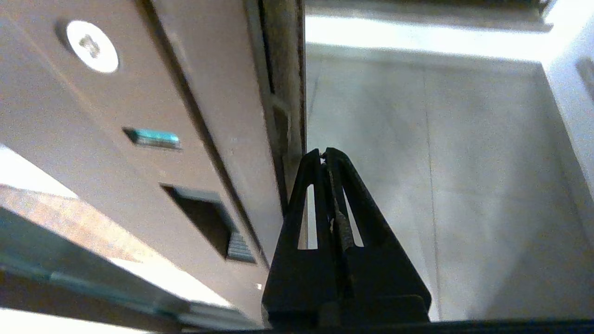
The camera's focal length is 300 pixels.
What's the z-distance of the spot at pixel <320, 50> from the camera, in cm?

188.9 cm

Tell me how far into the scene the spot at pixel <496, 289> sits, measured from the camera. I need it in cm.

113.1 cm

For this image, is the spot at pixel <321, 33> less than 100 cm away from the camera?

No

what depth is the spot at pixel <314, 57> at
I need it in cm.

187.6 cm

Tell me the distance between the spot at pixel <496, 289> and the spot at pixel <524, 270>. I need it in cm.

15.0 cm

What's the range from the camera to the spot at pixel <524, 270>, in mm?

1161 mm

